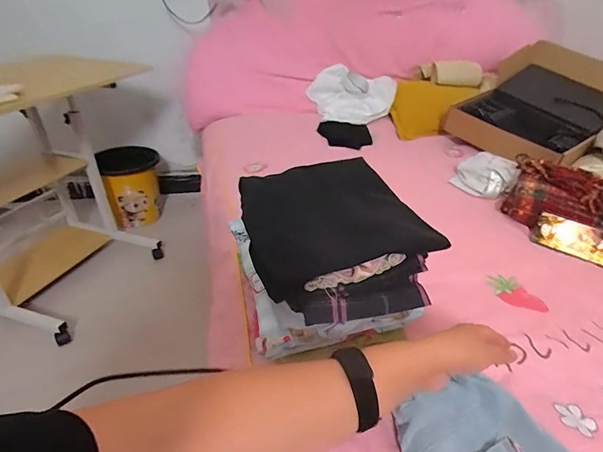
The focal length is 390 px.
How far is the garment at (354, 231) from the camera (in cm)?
53.6
